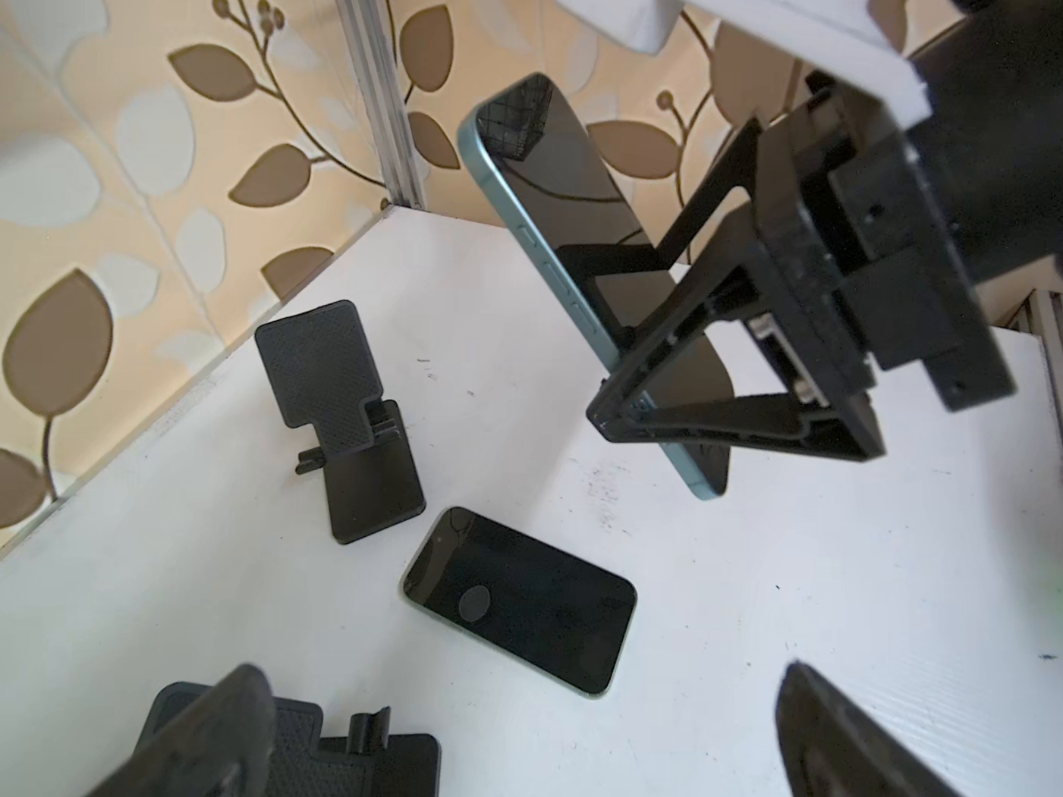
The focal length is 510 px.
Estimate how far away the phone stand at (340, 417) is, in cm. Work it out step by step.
Physical span ~ 15.5 cm
Edges: (307, 311), (376, 531)
Span in the image = sqrt((376 - 307)**2 + (531 - 311)**2) = 231 px
Depth = focal length * physical span / span in the image = 510 * 15.5 / 231 = 34.2 cm
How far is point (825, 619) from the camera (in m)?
0.314
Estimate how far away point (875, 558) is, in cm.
33.5
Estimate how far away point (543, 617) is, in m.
0.324
